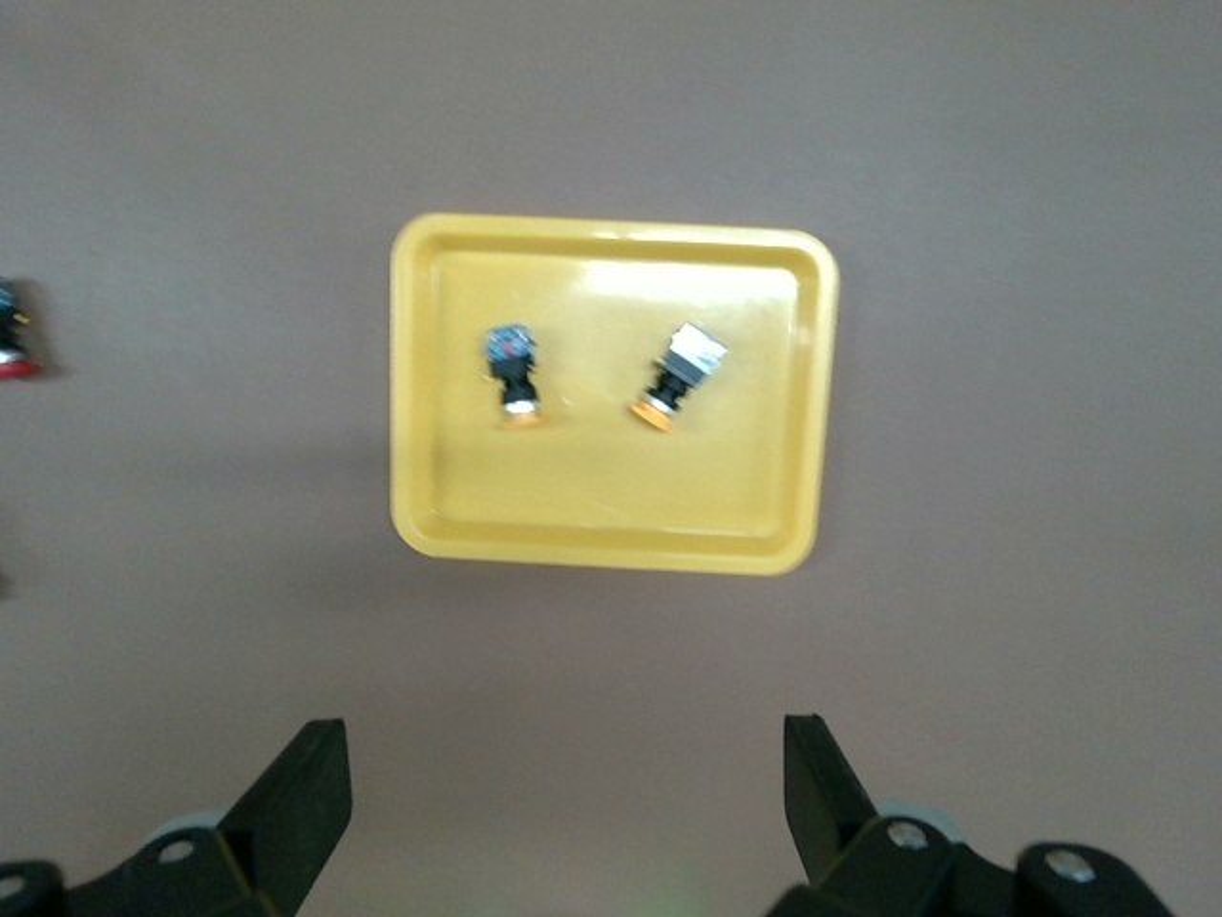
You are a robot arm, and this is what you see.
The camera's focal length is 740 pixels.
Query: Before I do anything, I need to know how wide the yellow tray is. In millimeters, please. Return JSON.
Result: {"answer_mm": 333}
